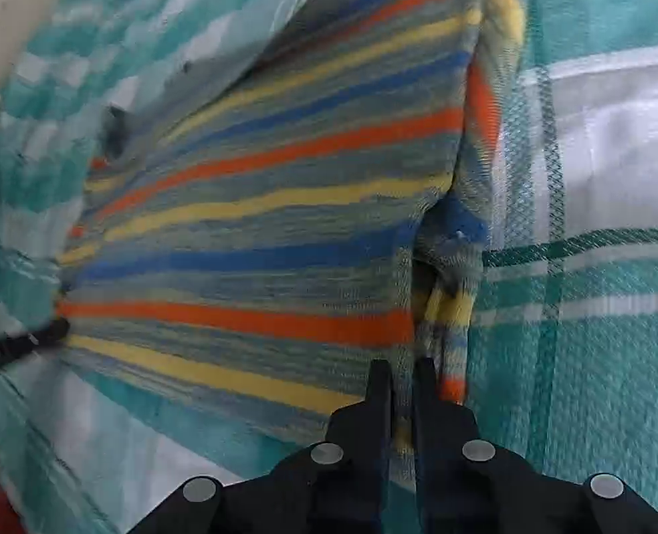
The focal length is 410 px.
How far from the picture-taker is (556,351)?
8.2 centimetres

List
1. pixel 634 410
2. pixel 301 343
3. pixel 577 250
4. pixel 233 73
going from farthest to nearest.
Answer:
pixel 233 73, pixel 301 343, pixel 577 250, pixel 634 410

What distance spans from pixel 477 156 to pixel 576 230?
3.8 centimetres

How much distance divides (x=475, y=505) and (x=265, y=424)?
8.2 centimetres

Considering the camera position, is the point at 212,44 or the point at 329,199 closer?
the point at 329,199

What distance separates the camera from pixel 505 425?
0.083 m

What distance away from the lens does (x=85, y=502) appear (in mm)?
190

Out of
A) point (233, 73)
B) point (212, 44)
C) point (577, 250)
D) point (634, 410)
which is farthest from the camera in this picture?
point (212, 44)

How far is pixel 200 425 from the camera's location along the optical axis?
14.5 centimetres

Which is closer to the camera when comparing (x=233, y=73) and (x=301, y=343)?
(x=301, y=343)

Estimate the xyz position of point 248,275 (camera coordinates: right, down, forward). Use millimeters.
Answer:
(-31, 3, 155)

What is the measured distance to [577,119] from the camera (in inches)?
3.75

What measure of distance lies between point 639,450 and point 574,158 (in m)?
0.076

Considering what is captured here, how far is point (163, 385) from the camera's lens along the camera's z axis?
16.6 cm

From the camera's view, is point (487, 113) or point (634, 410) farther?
point (487, 113)

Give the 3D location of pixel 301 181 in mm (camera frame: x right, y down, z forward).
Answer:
(-11, -33, 156)

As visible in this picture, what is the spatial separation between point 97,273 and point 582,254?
0.953 feet

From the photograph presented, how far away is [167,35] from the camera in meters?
0.412

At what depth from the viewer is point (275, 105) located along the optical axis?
190 mm

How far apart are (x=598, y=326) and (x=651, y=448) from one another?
0.031 m

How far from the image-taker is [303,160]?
0.161m

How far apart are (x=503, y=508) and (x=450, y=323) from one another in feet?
0.169

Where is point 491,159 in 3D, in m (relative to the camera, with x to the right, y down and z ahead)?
(0.046, -0.031, 0.109)
